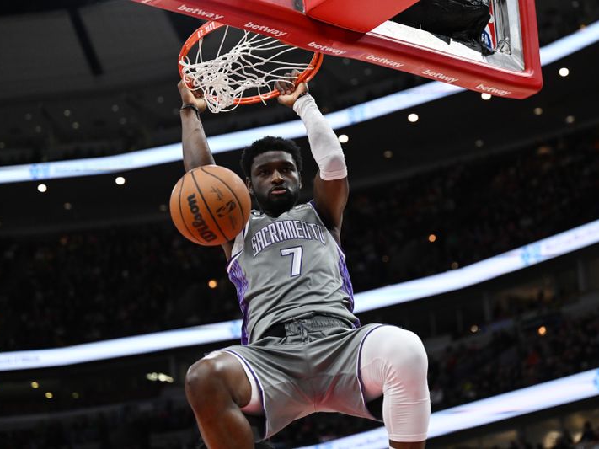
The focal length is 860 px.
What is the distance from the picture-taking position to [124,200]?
21.7 m

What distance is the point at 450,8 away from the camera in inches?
171

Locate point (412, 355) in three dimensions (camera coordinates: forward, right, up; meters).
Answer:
(3.31, 0.44, -0.51)

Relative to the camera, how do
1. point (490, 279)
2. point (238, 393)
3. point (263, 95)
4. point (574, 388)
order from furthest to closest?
point (490, 279), point (574, 388), point (263, 95), point (238, 393)

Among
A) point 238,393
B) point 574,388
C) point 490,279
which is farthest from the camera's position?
point 490,279

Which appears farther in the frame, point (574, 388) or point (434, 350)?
point (434, 350)

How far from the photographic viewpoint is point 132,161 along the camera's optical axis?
19223mm

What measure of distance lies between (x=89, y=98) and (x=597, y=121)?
1184 centimetres

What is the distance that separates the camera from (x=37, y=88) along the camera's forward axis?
19981mm

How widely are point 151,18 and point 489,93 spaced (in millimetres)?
15244

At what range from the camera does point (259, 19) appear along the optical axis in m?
3.75

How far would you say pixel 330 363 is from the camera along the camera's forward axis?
11.7 feet

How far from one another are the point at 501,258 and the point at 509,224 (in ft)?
4.06

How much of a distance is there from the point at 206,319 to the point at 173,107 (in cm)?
544

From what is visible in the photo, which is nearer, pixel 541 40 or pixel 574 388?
pixel 574 388

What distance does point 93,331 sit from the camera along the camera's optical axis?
1871cm

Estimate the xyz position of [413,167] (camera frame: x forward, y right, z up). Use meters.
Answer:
(21.72, 2.88, 1.45)

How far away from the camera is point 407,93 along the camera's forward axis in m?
18.5

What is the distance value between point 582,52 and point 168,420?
11.2 metres

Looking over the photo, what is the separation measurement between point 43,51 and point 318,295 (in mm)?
17290

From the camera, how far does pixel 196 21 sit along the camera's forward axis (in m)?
18.7

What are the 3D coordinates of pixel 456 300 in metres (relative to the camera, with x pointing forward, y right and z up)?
(19.42, 3.54, -1.71)

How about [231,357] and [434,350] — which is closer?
[231,357]
